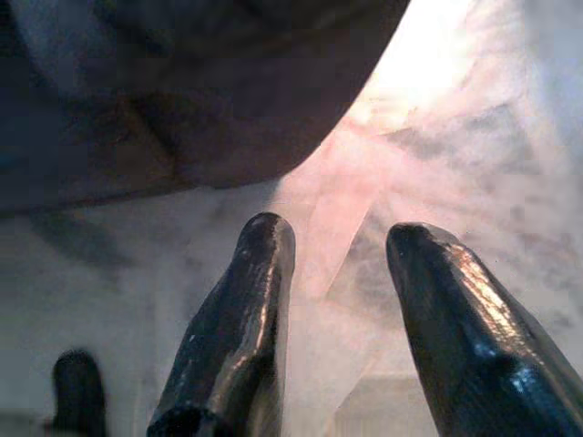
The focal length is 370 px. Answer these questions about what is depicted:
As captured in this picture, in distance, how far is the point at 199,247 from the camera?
0.660 m

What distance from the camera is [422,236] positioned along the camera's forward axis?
8.5cm

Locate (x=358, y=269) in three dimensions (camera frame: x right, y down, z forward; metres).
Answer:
(0.119, 0.103, 0.666)

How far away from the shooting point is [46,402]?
0.594 meters

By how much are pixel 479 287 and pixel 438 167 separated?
0.709 metres

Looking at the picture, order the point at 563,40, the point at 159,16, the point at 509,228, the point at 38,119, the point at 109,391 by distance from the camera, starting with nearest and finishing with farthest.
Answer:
the point at 159,16, the point at 38,119, the point at 109,391, the point at 509,228, the point at 563,40

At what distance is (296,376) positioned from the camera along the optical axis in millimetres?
622

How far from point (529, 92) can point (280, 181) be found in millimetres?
581

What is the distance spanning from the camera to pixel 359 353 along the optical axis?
0.635 m

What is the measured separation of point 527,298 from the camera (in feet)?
2.220

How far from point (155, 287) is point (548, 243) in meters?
0.739

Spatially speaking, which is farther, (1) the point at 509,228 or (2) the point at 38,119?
(1) the point at 509,228

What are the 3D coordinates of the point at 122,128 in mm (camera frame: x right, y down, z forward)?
(-136, -67, 294)

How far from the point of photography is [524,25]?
82.6 cm

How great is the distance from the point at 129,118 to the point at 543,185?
77.7 centimetres

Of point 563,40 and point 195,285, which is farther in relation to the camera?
point 563,40

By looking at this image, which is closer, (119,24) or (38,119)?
(119,24)

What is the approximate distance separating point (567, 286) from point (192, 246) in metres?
0.700

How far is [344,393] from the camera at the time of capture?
2.039 ft

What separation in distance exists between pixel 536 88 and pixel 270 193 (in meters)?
0.626

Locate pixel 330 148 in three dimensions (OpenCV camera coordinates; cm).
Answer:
(7.3, -12.2, 71.2)

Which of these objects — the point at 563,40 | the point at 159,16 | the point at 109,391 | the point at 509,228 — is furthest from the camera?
the point at 563,40

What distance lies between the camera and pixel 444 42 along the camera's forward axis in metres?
0.795
